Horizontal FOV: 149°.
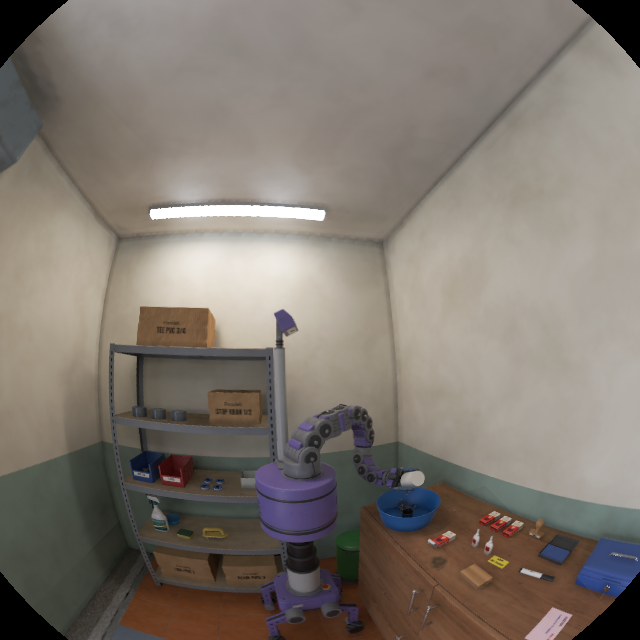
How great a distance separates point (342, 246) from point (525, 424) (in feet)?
5.52

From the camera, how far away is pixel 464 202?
101.5cm

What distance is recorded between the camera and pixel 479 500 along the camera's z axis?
782 mm

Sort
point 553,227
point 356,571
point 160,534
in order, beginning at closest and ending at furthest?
point 553,227 < point 160,534 < point 356,571

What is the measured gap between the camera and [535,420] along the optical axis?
62.5 centimetres

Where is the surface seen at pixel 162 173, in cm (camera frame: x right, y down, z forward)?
(-86.8, -80.8, 98.7)

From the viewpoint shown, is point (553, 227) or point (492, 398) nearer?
point (553, 227)

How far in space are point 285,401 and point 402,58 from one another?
4.974 ft

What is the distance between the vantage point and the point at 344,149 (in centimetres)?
100.4

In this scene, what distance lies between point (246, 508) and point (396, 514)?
1047mm

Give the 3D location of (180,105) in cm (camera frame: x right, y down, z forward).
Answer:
(-58.3, -89.7, 62.3)

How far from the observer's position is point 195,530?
101.0 centimetres

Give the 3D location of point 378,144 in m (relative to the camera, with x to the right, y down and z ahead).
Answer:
(0.286, -0.857, 0.961)

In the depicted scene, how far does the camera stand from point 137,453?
3.929ft

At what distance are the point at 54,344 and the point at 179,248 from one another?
3.704 feet

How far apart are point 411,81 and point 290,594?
233.9cm

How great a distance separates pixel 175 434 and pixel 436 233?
2.08m

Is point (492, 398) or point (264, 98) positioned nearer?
point (264, 98)

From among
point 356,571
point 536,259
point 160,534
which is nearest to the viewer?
point 536,259

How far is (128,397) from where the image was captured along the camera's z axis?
50.17 inches

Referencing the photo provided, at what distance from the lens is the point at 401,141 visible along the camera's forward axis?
0.93m

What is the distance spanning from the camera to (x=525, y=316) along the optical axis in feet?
2.38

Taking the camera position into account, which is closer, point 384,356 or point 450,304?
point 450,304
